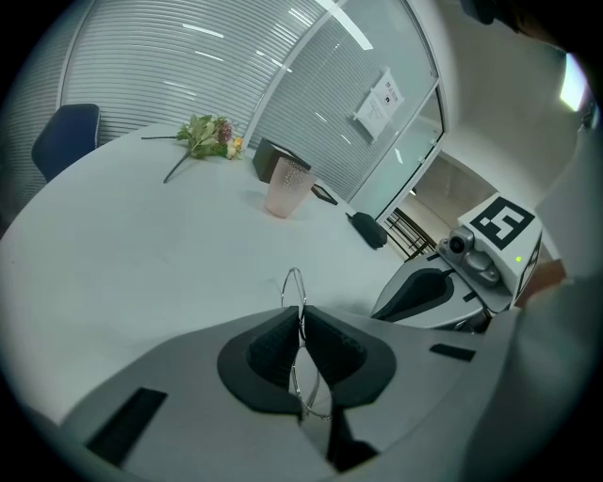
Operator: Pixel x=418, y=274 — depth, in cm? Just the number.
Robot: 12.7
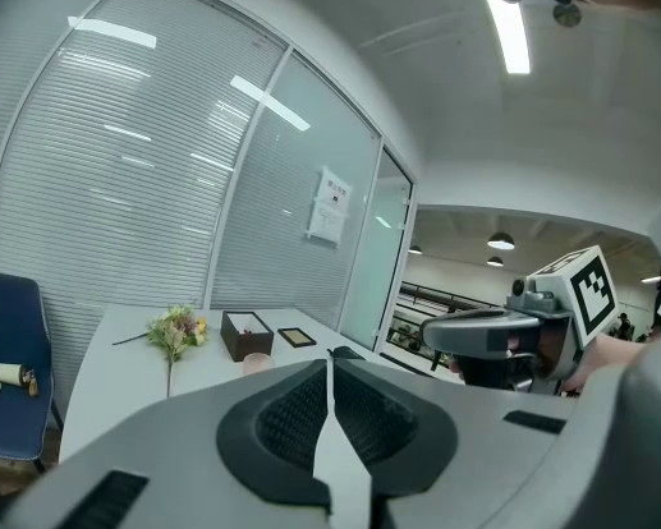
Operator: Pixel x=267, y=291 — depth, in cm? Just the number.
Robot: 109.9
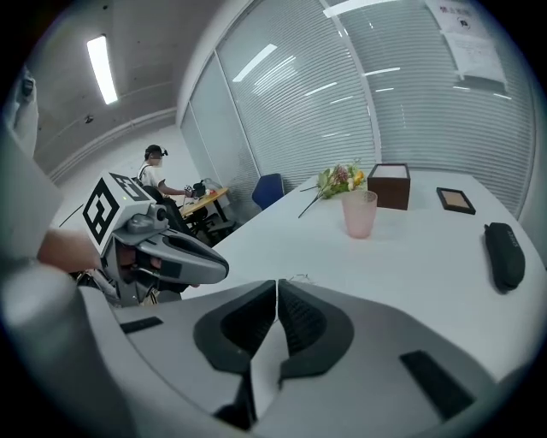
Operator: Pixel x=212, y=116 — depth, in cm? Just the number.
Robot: 131.4
